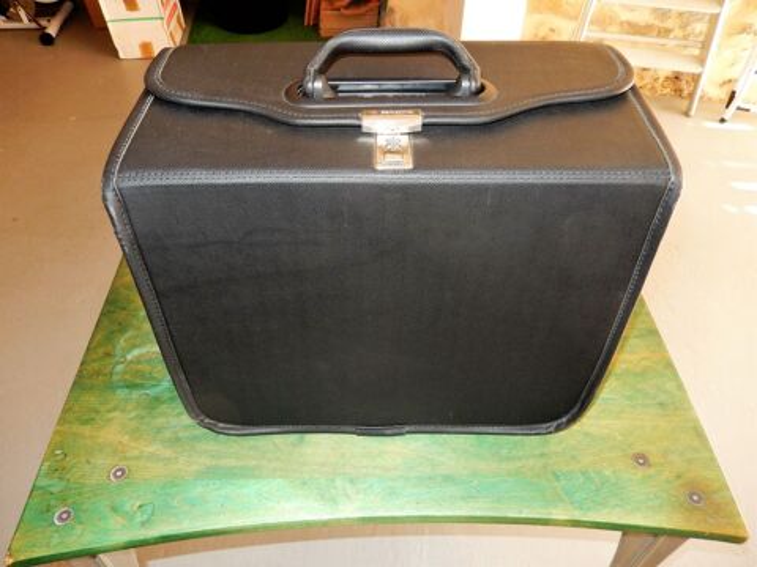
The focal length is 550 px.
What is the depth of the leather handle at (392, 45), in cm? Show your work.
Edges: (303, 75), (481, 72)
Real span ≈ 16.0 cm
Apparent span = √((481 - 303)² + (75 - 72)²) = 178 px
Distance = focal length × real span / apparent span = 550 × 16.0 / 178 = 49.4 cm
